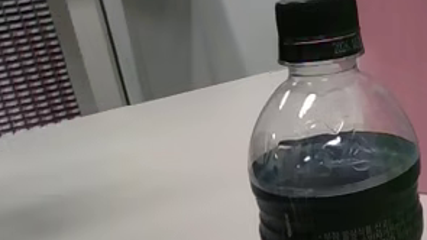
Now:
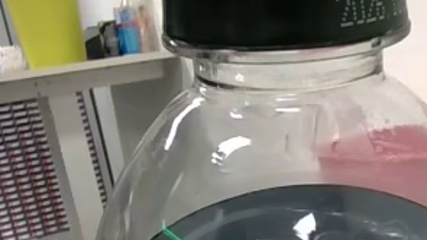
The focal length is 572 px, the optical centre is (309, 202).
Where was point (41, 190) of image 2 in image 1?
[48, 79]
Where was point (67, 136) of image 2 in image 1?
[75, 2]
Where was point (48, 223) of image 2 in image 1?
[57, 113]
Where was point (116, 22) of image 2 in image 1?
out of view
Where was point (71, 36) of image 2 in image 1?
out of view
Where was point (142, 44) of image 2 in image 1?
out of view
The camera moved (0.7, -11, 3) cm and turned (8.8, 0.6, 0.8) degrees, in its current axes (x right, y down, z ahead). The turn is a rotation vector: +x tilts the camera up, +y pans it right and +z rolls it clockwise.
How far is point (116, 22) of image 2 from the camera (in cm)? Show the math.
In image 1: out of view, so can't triangulate
Depth by eye ≈ 160.4 cm
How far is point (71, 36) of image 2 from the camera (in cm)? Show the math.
In image 1: out of view, so can't triangulate
Depth by eye ≈ 159.0 cm
